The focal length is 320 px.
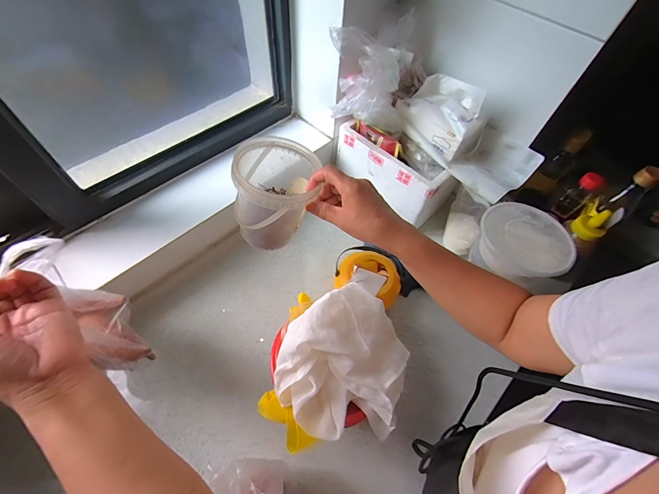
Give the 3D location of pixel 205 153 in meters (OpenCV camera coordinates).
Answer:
(-0.270, -0.206, 0.688)

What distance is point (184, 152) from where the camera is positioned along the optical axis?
66.6 cm

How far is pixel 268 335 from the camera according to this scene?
62.2cm

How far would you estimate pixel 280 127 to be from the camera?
0.781 metres

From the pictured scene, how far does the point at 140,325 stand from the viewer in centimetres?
61.8

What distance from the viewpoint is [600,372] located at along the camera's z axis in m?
0.234

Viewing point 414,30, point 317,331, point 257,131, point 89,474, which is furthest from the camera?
point 257,131

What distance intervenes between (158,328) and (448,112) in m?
0.694

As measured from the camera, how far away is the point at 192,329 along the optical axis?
62.3 cm

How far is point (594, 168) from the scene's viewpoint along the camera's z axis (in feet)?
3.257

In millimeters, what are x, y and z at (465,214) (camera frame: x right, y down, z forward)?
(305, -75, 724)

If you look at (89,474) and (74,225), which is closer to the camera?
(89,474)

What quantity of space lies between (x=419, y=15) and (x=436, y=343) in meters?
0.607

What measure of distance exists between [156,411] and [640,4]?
923mm

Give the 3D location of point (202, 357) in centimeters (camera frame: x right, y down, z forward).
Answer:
(-24.0, 20.8, 60.1)

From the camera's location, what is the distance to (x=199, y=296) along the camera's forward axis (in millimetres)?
653

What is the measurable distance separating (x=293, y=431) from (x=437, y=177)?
1.727ft

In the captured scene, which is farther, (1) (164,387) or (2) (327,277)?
(2) (327,277)

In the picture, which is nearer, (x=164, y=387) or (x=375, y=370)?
(x=375, y=370)

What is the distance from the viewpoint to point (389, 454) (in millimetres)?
525

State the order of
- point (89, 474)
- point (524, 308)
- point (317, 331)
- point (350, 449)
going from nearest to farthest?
point (89, 474)
point (524, 308)
point (317, 331)
point (350, 449)

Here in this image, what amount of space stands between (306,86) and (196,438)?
737 millimetres

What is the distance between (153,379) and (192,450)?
14.1 cm
